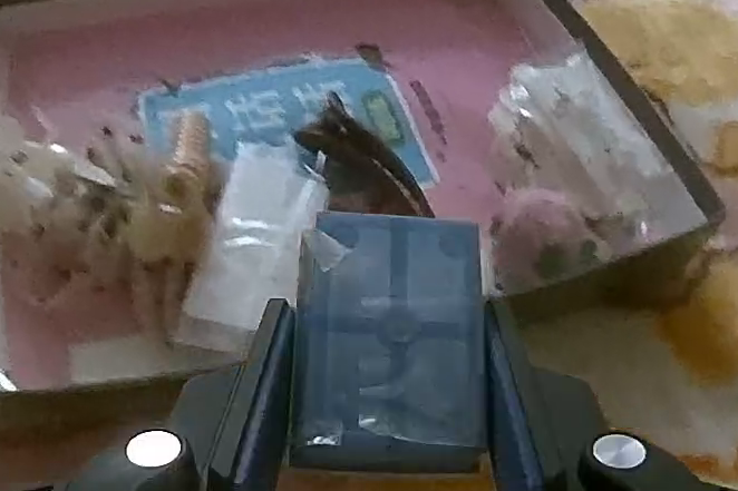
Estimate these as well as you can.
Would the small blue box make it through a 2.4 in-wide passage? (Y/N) Y
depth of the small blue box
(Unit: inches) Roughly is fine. 4
